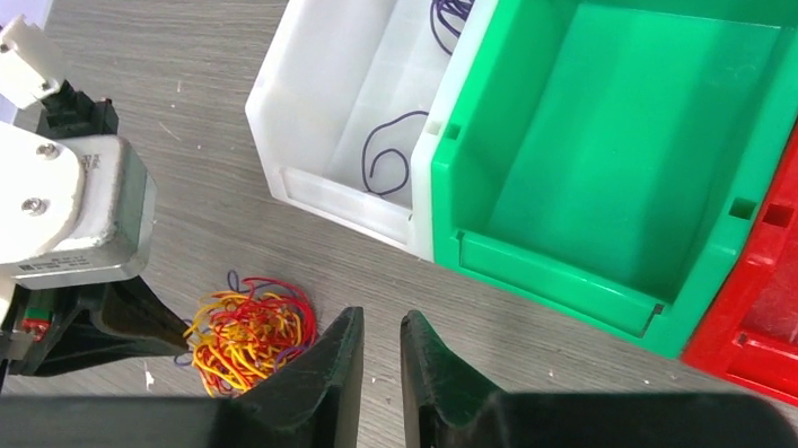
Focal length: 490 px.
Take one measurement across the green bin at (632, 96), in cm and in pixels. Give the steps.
Actual span ≈ 12.1 cm
Opposite edges: (479, 52), (771, 177)
Span in the image = sqrt((771 - 479)^2 + (177 - 52)^2) = 318 px
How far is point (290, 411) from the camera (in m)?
0.072
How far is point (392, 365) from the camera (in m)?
0.295
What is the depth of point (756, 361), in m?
0.185
